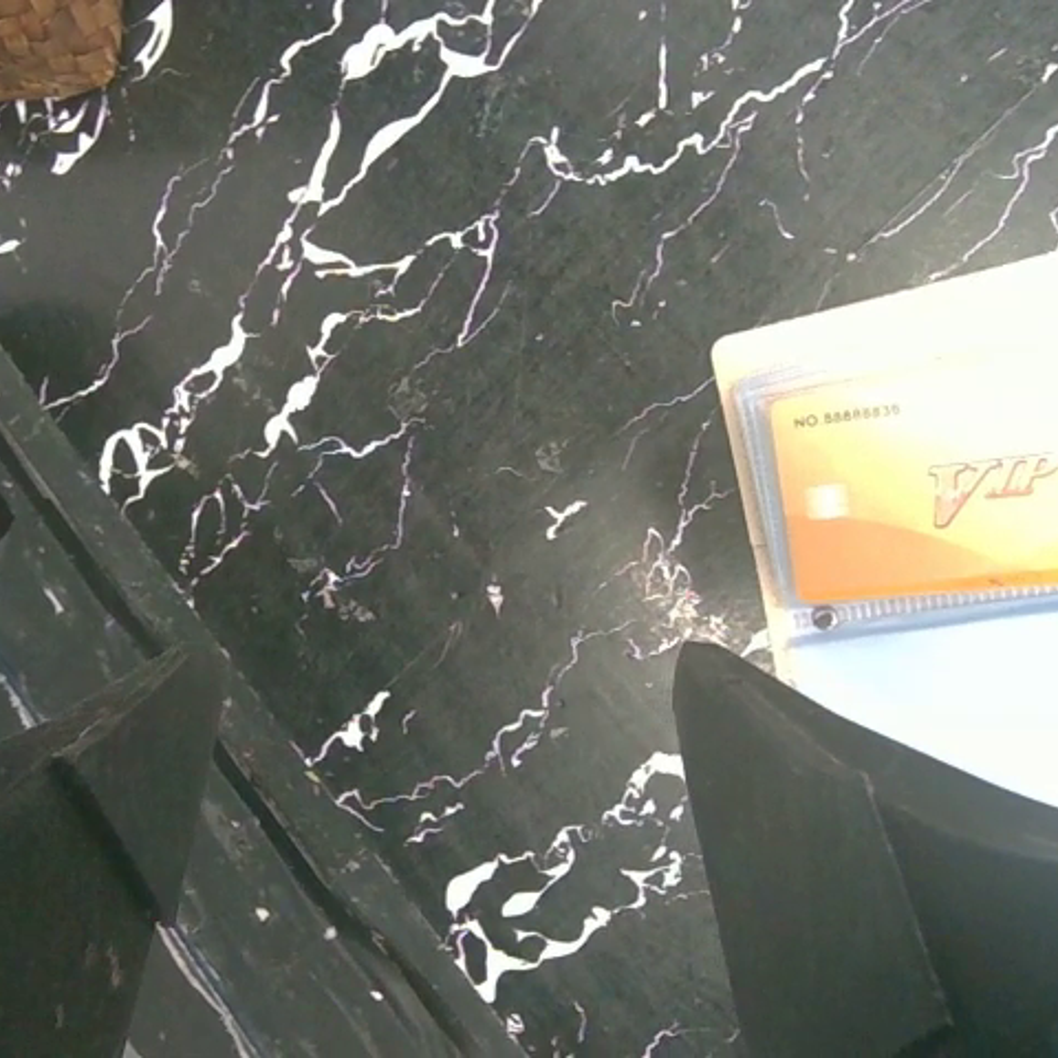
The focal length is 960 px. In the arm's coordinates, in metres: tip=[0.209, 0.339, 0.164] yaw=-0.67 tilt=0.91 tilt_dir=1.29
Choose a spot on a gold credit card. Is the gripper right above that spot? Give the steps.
Gold credit card: pixel (979, 474)
Spot straight below the gripper: (644, 572)
Offset right in the image ≈ 0.085 m
Offset up in the image ≈ 0.028 m
Image right, in the arm's axes = (cos(yaw), sin(yaw)) = (cos(-0.67), sin(-0.67)) = (0.784, -0.621)
Image up, in the arm's axes = (-sin(yaw), cos(yaw)) = (0.621, 0.784)
Move = offset right × image right + offset up × image up = 0.085 × (0.784, -0.621) + 0.028 × (0.621, 0.784) = (0.084, -0.031) m
Target = tip + move = (0.209, 0.339) + (0.084, -0.031) = (0.293, 0.308) m
Distance to move = √(0.084² + (-0.031)²) = 0.090 m
Lined up (within 0.02 m)? 0.090 ≥ 0.02, so no
